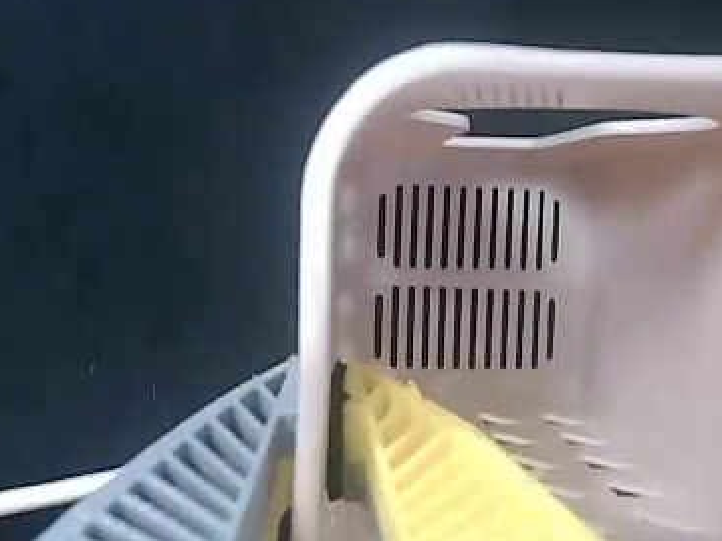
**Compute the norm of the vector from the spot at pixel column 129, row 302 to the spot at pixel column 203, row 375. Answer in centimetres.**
roughly 2.9 cm

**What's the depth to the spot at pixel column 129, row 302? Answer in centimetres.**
Depth: 25.7 cm.

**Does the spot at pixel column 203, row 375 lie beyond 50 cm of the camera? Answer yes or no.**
no

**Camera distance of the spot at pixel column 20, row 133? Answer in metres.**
0.255 m from the camera.

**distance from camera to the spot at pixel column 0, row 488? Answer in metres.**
Close to 0.263 m.

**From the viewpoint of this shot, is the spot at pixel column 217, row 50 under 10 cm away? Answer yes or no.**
no

